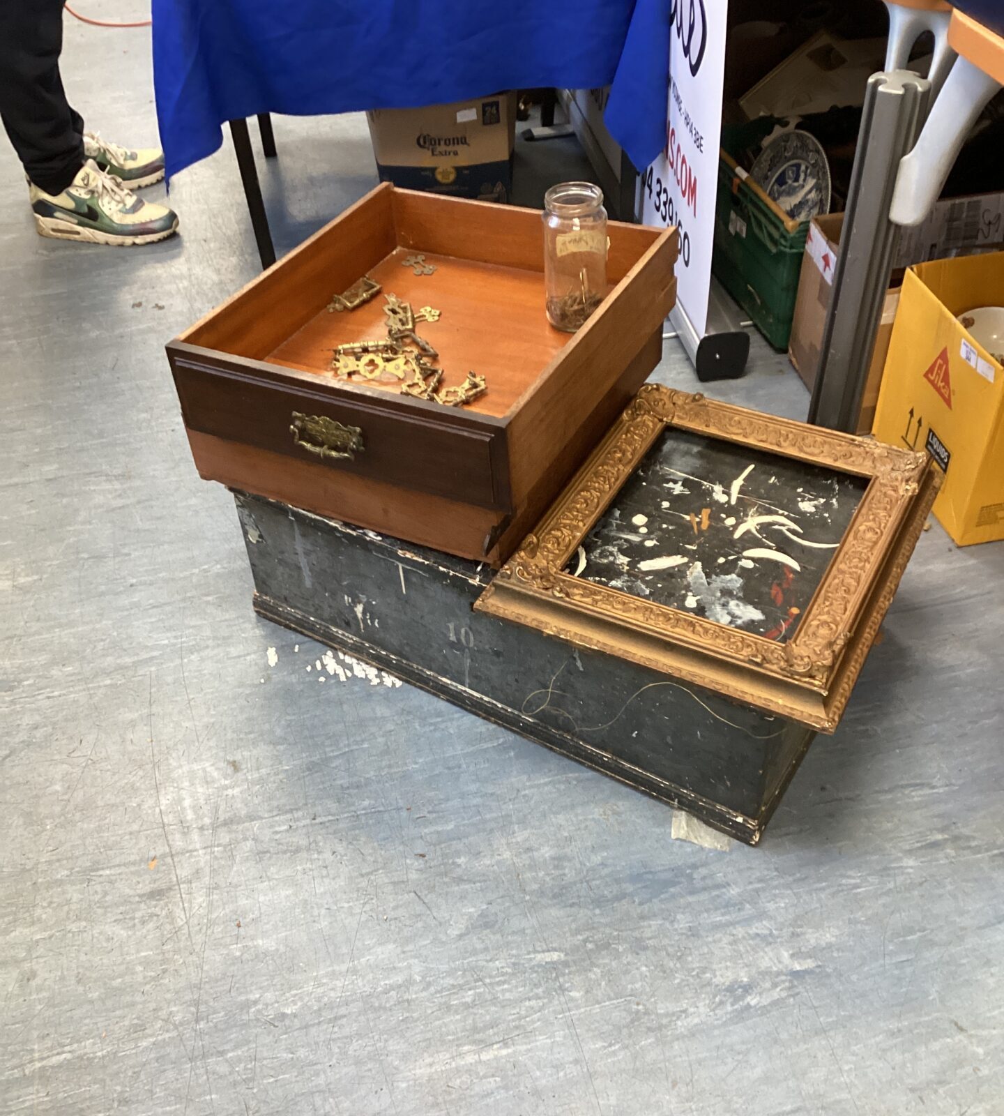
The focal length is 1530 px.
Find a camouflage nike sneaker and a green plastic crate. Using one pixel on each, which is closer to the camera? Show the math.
Camouflage nike sneaker: at (100, 211), depth ≈ 292.2 cm
Green plastic crate: at (756, 240), depth ≈ 242.9 cm
Comparison: 242.9 < 292.2
Answer: green plastic crate
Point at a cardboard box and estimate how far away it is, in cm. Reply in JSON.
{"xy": [449, 146], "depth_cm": 270.3}
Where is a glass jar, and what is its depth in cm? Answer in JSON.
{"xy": [574, 252], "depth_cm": 188.7}
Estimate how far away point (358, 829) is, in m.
1.808
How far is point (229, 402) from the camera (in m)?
1.764
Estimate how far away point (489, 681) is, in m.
1.865
